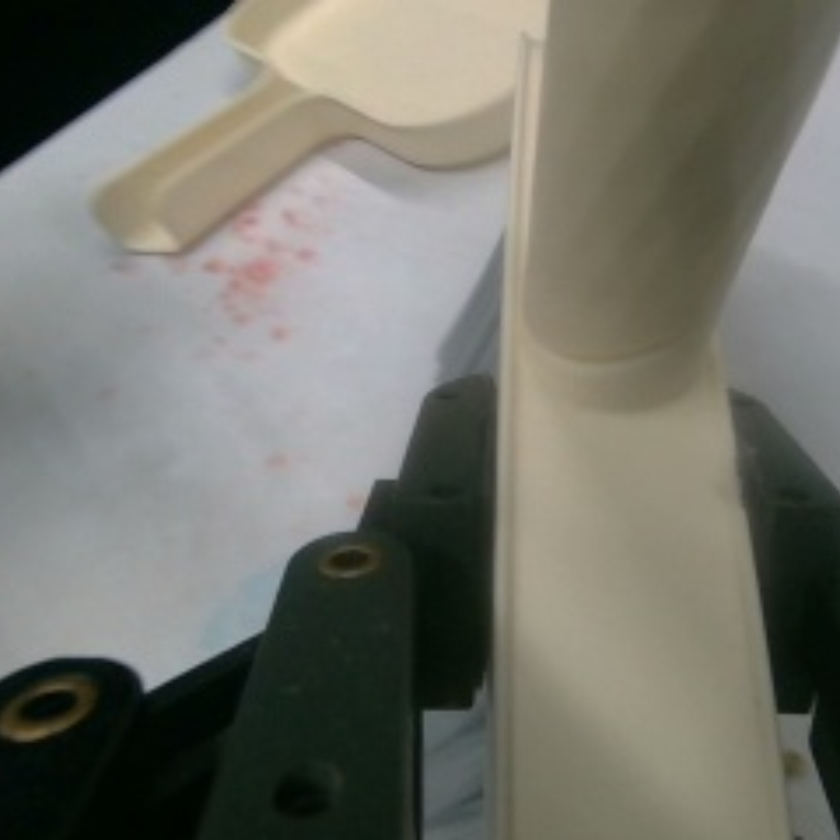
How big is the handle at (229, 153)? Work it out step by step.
True size ≈ 8.2 cm
Opposite edges: (117, 237), (311, 94)
Apparent size = √((311 − 117)² + (237 − 94)²) = 241 px
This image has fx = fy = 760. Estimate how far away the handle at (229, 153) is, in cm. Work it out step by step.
Distance from the camera = focal length × true size ÷ apparent size = 760 × 8.2 ÷ 241 = 25.9 cm
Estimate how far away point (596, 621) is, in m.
0.077
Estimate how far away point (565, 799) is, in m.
0.067
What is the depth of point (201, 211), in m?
0.255
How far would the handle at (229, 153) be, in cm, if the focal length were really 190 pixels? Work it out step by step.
Distance from the camera = focal length × true size ÷ apparent size = 190 × 8.2 ÷ 241 = 6.5 cm
